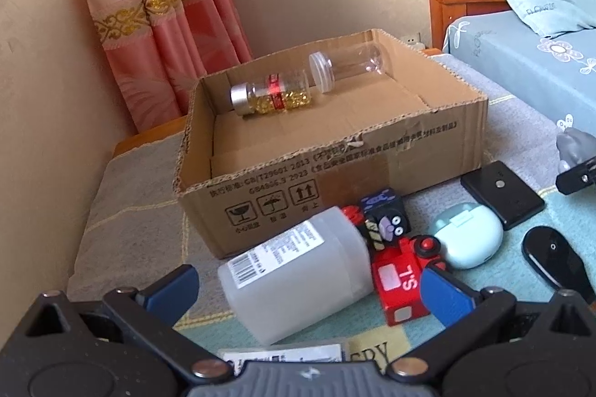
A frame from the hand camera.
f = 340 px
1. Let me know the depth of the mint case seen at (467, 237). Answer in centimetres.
22 cm.
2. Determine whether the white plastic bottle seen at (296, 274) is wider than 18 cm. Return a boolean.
False
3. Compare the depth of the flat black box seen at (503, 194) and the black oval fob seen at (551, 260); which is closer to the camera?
The black oval fob.
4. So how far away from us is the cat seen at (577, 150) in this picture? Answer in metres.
0.21 m.
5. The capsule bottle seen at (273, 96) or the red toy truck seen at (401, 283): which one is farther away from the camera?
The capsule bottle.
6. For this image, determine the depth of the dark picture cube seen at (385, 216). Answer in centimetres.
22 cm.
